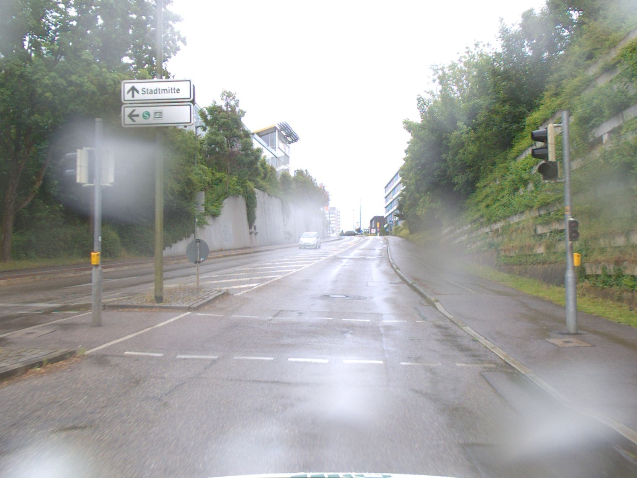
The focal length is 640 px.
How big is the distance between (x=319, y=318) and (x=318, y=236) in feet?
155

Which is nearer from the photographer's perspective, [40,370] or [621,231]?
[40,370]

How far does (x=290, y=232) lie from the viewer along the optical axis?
7280cm

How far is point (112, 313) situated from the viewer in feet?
41.2

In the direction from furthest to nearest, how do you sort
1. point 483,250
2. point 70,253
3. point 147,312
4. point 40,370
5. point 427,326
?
point 70,253 → point 483,250 → point 147,312 → point 427,326 → point 40,370

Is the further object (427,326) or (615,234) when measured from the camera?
(615,234)

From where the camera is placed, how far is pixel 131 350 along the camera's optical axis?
8533mm

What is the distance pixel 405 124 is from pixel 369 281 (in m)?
23.9

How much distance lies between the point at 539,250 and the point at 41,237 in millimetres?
22472

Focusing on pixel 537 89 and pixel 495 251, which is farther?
pixel 537 89

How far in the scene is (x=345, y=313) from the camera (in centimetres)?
1272

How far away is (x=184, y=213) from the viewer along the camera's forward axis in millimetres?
40756

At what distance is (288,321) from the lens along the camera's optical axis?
37.6 feet

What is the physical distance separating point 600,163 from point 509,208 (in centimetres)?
1001

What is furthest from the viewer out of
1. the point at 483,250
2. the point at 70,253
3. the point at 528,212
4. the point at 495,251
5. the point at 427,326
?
the point at 70,253

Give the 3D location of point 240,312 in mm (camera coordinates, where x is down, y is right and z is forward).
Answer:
(1390, -1554, 12800)

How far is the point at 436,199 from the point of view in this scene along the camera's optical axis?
1869 inches

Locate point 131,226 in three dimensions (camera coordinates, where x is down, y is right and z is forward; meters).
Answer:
(-0.69, -10.74, 36.77)

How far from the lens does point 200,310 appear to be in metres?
13.0

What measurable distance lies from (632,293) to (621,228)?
1.57 m

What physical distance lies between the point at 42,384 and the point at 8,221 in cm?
2184

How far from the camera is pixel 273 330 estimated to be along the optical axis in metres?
10.3

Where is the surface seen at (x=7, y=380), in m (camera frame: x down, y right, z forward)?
(1.34, -3.09, 6.36)
